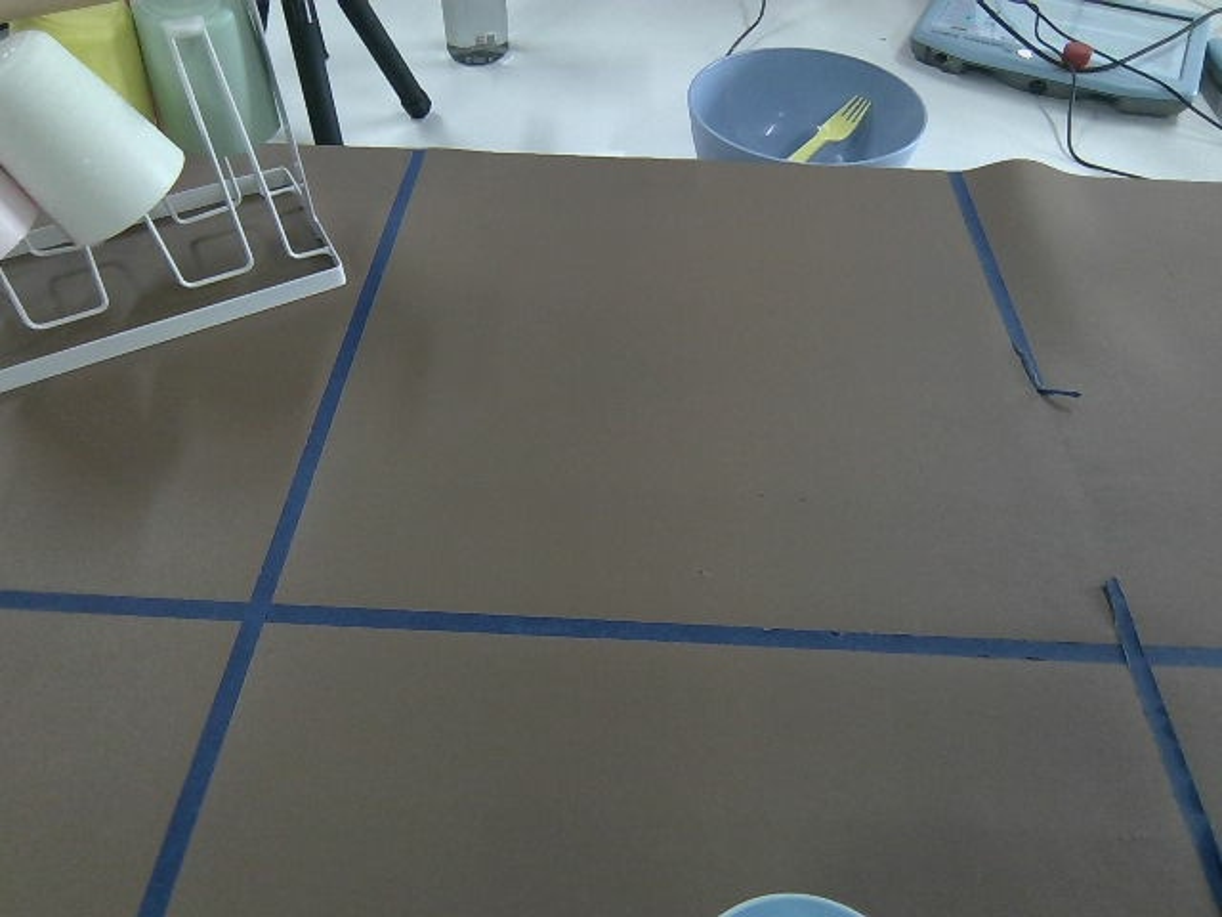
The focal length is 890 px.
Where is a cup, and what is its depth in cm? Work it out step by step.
Position in the image: (79, 148)
Edge pixels: (21, 186), (109, 88)
Apparent size = √((109 - 21)² + (186 - 88)²) = 132 px
True size ≈ 6.5 cm
Depth = focal length × true size / apparent size = 890 × 6.5 / 132 = 43.8 cm
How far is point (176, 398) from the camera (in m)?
0.494
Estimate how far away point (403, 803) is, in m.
0.354
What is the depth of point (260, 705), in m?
0.379
